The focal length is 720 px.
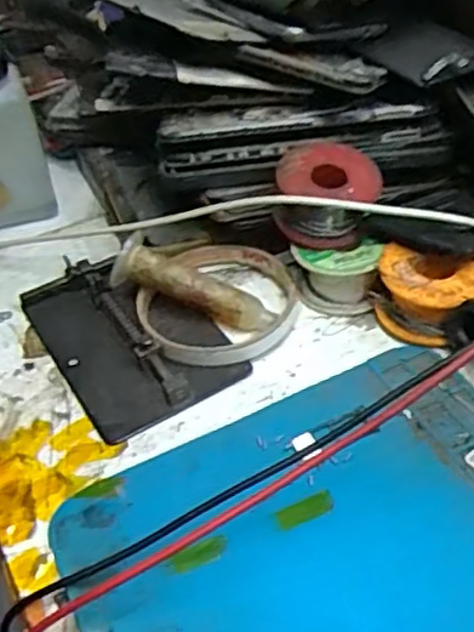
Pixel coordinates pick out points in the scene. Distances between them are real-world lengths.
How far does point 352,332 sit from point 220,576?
147mm

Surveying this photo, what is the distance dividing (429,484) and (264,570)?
0.255 feet

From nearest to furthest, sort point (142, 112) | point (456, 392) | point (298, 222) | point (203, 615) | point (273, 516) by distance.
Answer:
1. point (203, 615)
2. point (273, 516)
3. point (456, 392)
4. point (298, 222)
5. point (142, 112)

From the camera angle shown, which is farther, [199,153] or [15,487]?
[199,153]

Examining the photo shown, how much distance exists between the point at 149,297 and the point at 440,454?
0.174 meters

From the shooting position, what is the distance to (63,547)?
11.48 inches

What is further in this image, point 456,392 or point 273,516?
point 456,392

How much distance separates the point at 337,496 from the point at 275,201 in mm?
149

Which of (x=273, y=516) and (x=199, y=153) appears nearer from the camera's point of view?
(x=273, y=516)

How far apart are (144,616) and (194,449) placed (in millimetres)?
78

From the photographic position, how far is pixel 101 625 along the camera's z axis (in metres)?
0.264

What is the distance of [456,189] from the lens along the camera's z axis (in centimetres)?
41.1

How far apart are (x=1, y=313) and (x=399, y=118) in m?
0.241

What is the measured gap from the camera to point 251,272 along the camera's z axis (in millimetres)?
411

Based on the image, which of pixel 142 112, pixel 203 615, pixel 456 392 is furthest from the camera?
pixel 142 112

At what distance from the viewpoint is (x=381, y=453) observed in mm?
311

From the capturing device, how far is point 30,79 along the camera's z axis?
602 millimetres

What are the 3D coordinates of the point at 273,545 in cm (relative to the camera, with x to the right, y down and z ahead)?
(1.5, 9.2, 28.7)

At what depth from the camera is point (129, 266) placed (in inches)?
14.88

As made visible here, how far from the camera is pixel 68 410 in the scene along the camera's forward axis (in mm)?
348

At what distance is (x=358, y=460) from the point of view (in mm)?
310

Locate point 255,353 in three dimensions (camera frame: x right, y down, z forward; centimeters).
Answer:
(0.9, 1.9, 35.7)

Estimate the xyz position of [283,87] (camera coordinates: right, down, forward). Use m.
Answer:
(0.026, -0.129, 0.420)
